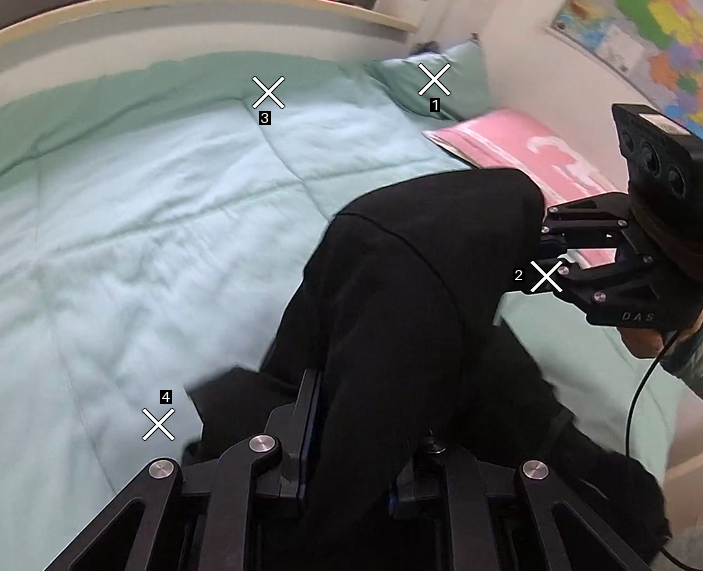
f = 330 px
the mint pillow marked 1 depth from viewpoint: 74.3cm
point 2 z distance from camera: 17.1cm
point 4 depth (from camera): 24.5cm
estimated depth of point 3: 59.3cm
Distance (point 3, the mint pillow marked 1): 43.9cm
